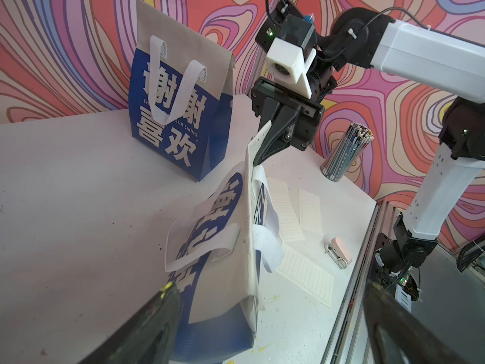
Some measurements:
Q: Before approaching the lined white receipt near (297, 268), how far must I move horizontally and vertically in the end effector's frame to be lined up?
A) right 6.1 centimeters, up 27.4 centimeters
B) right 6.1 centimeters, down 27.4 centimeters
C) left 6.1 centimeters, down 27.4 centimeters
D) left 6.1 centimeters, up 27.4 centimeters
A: B
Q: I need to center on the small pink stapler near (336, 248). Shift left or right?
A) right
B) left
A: A
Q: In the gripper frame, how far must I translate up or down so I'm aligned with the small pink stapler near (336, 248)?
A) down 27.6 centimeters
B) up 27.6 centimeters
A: A
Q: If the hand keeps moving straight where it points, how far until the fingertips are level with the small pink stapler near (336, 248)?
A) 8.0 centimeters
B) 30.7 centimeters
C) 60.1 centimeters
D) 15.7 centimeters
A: B
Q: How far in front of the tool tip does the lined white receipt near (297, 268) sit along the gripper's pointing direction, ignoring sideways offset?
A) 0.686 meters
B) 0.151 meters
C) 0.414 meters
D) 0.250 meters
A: D
